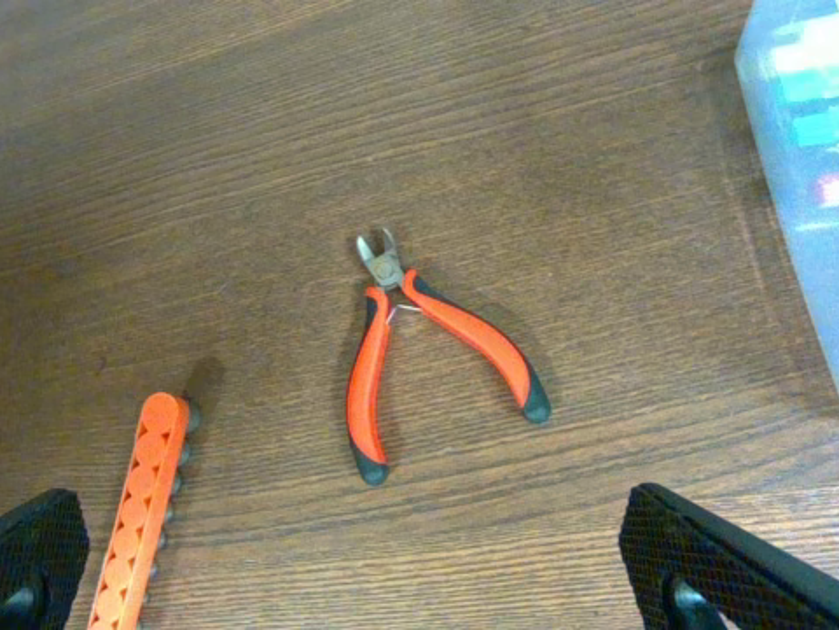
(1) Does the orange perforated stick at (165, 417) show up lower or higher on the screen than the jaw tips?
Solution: In the frame, the orange perforated stick at (165, 417) appears higher than the jaw tips.
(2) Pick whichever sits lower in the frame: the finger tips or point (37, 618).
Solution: Point (37, 618) is lower in the frame.
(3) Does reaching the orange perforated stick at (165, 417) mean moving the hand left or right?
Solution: I'm going with left.
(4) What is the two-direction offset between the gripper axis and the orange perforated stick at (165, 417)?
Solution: The gripper should go 8.5 centimetres left and 7.8 centimetres down.
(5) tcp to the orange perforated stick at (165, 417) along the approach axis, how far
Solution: Around 13.5 centimetres forward.
